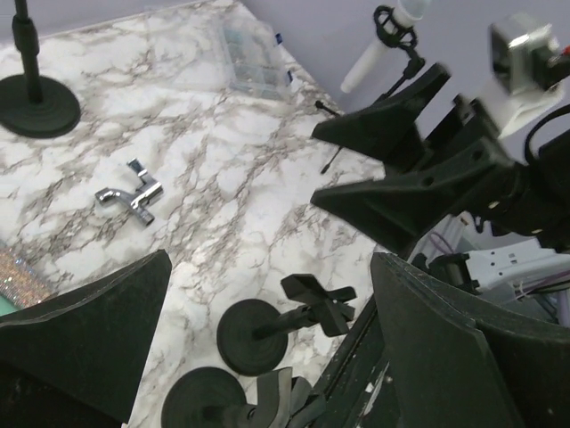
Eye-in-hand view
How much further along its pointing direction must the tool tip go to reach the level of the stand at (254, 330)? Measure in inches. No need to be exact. Something like 5 inches.
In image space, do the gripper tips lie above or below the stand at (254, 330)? In the shot, the gripper tips are above the stand at (254, 330).
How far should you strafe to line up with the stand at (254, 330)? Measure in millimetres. About 41 millimetres left.
